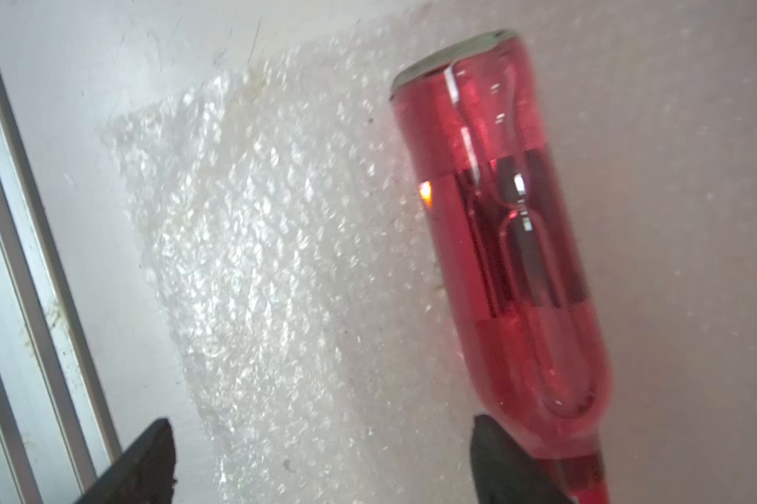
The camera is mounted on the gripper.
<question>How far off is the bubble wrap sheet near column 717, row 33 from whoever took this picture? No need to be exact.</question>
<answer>Estimated at 19cm.</answer>
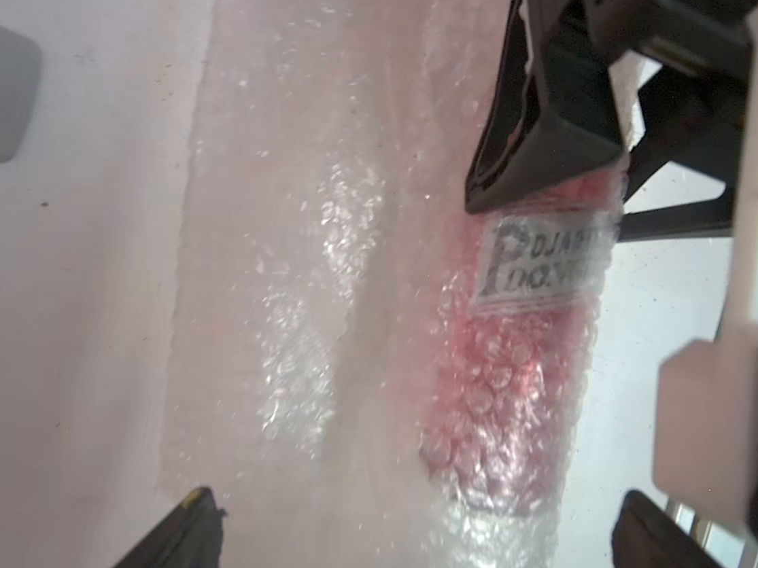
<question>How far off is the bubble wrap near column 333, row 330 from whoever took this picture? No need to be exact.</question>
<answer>Estimated at 21cm.</answer>
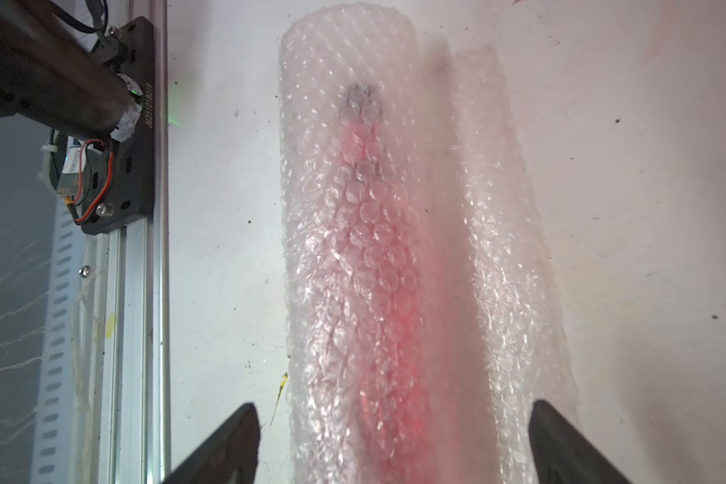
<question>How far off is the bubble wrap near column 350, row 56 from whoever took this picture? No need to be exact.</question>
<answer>Estimated at 17cm.</answer>
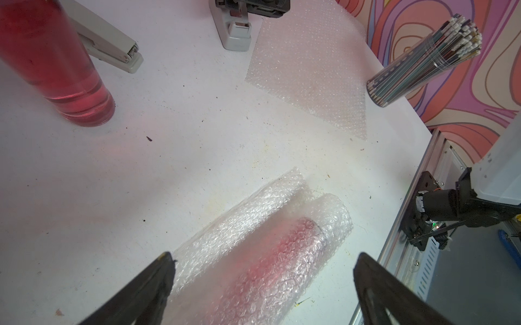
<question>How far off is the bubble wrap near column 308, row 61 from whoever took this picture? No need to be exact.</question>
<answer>Estimated at 42cm.</answer>
